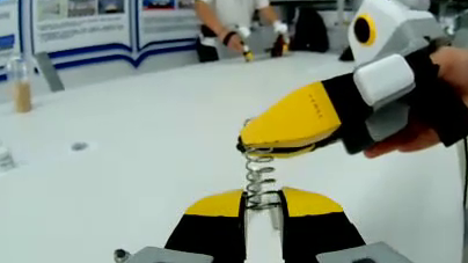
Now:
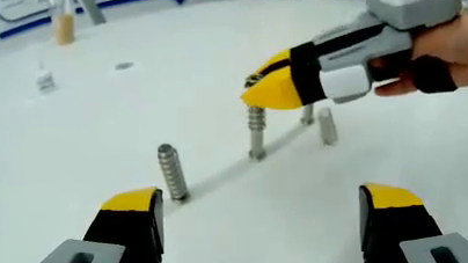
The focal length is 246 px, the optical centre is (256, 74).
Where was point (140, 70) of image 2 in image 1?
[97, 150]
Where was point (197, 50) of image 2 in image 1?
[150, 129]
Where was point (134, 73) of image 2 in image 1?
[92, 152]
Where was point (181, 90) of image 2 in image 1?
[135, 177]
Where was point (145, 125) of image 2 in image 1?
[104, 214]
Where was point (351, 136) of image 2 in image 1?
hidden
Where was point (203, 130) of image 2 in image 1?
[159, 220]
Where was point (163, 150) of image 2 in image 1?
[122, 252]
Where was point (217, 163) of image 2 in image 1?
hidden
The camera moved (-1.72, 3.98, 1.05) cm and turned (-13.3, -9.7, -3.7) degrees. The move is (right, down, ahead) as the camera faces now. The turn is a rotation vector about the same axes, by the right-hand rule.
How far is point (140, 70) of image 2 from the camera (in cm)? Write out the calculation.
Match in image 1: (97, 150)
Lens distortion: too large to triangulate
Depth by eye ≈ 42.7 cm
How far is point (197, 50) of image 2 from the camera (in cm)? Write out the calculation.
Match in image 1: (150, 129)
Lens distortion: too large to triangulate
Depth by eye ≈ 52.2 cm
